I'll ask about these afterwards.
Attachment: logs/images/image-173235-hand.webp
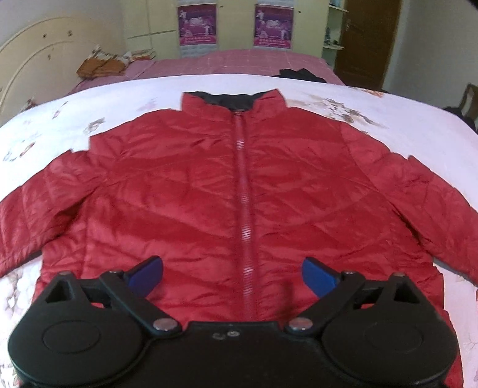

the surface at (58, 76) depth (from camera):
100 centimetres
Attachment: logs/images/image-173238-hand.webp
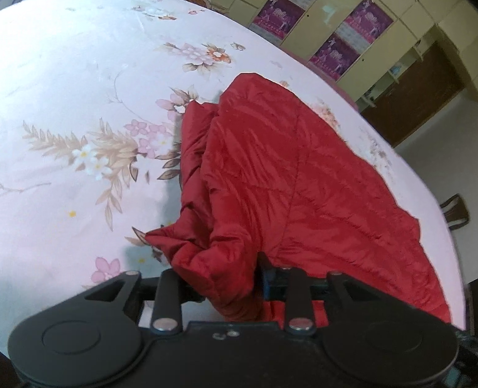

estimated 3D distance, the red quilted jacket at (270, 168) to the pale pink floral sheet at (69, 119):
19 centimetres
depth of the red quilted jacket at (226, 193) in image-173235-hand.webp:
24 centimetres
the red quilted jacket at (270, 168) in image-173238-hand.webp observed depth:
21 centimetres
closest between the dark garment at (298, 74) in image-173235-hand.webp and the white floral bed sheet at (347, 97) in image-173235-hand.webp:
the white floral bed sheet
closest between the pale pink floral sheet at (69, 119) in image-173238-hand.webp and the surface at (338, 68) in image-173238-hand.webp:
the pale pink floral sheet at (69, 119) in image-173238-hand.webp
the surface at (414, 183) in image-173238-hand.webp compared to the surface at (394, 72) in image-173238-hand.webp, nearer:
the surface at (414, 183) in image-173238-hand.webp
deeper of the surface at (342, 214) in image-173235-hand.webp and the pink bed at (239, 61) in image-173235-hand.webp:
the pink bed at (239, 61) in image-173235-hand.webp
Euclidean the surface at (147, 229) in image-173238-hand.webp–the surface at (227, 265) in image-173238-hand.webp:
7 centimetres
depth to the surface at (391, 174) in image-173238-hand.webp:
56 centimetres
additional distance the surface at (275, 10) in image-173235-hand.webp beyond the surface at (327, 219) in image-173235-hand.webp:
144 centimetres
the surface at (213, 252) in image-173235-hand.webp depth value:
19 centimetres
